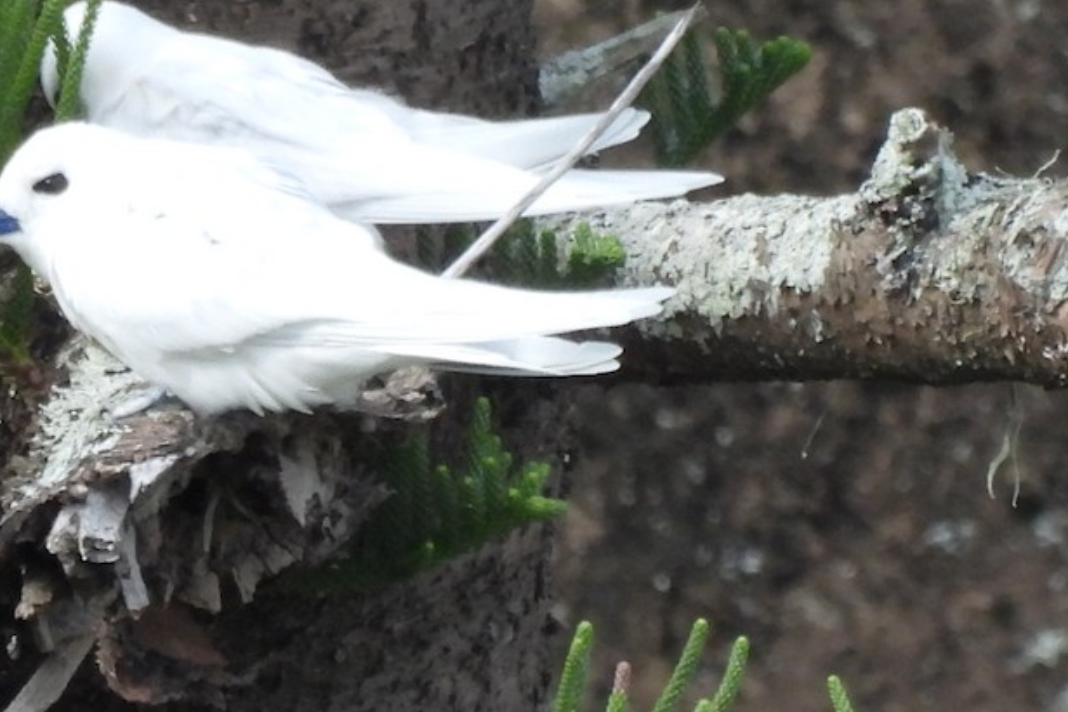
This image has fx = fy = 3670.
The actual length of the small twig at 577,148 is close to 0.14 m.
As the crow flies, the green branchlet at 440,507 to the white bird at 259,278 is 0.11 m.
